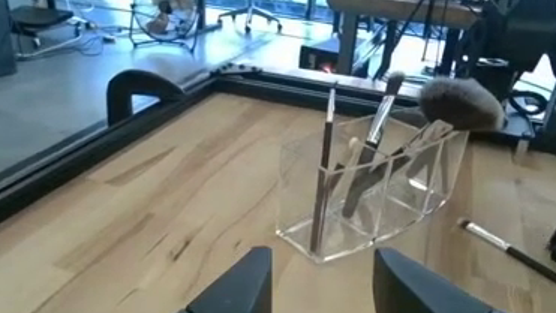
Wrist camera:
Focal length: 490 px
Operator: Estimate depth: pixel 188,2.
[A] 42 ft [B] 25 ft [C] 14 ft [D] 72 ft
Robot: [C]
Operator: Give me the depth of pixel 358,277. A rough figure will do.
Robot: 1 ft
Operator: Pixel 126,183 from pixel 3,39, distance?
[A] 2 ft [B] 11 ft [C] 7 ft [D] 4 ft
Robot: [B]
Operator: How much distance separates the camera from pixel 3,39?
[A] 11 ft [B] 22 ft
Robot: [A]
Operator: For this image, determine the depth of pixel 6,62.
[A] 11 ft [B] 5 ft
Robot: [A]
Operator: what depth is pixel 186,6 at
[A] 4 ft [B] 14 ft [C] 7 ft
Robot: [B]
Operator: the camera and pixel 406,222 less than 0.8 ft apart?
[A] No [B] Yes
Robot: [A]
